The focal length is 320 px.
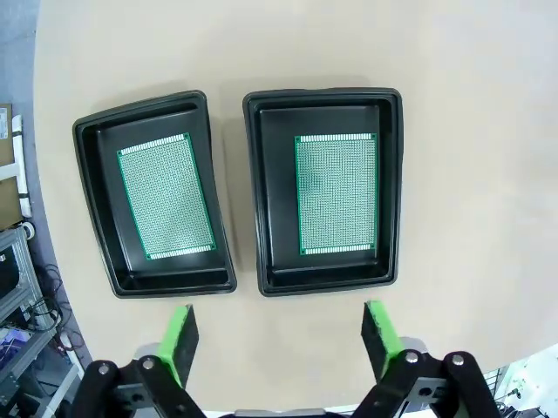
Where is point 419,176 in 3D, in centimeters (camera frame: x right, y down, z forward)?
(14.5, -3.8, 30.2)

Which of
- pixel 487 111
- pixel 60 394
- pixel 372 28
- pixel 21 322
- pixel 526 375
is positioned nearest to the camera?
pixel 372 28

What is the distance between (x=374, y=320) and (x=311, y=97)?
0.193m

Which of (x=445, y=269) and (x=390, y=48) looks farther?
(x=445, y=269)

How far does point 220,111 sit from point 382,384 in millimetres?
261

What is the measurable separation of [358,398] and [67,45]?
586mm

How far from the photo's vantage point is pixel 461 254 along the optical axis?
0.330m

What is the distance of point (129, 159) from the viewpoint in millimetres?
288

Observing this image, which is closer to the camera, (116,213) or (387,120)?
(387,120)

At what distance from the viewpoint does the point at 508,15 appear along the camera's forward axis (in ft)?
0.810

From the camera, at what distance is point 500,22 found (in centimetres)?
25.1

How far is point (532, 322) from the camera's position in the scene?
0.373m

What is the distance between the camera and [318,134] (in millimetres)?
286

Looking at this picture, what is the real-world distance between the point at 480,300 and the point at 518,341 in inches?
6.41

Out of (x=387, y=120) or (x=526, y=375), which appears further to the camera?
(x=526, y=375)

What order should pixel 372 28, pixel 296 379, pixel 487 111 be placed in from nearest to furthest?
1. pixel 372 28
2. pixel 487 111
3. pixel 296 379

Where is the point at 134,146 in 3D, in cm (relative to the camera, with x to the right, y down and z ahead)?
(-14.3, -6.6, 28.4)

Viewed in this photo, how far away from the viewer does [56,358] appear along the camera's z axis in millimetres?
1492

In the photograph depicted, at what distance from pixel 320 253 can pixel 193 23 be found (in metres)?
0.263

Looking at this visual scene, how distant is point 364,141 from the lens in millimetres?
288

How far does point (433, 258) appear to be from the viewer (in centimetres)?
32.9

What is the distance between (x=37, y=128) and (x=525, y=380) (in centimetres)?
109.3

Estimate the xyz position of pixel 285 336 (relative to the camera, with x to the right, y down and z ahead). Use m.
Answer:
(0.007, 0.146, 0.353)
